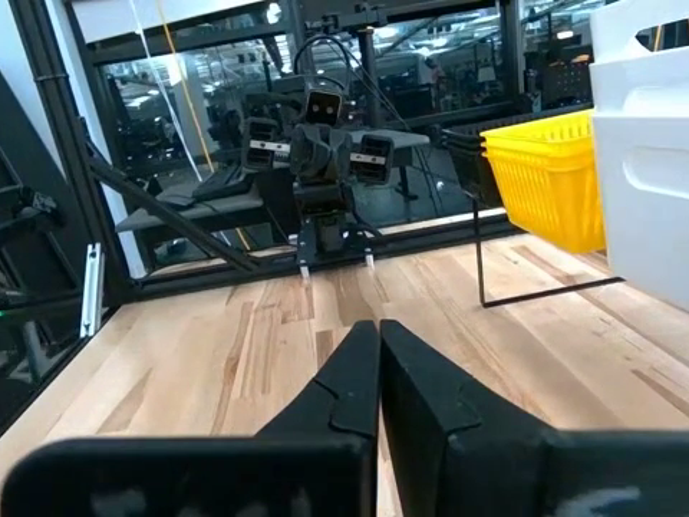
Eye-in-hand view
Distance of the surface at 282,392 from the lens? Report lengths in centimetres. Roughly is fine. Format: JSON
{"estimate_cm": 45}
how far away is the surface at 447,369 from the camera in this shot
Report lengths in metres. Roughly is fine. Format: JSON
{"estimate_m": 0.08}
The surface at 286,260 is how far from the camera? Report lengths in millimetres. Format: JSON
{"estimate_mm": 779}
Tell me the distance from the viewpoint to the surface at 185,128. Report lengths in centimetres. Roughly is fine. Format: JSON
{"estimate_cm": 370}
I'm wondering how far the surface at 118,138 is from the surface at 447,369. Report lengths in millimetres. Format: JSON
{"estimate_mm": 4233}
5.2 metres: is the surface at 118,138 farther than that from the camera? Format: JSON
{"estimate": false}
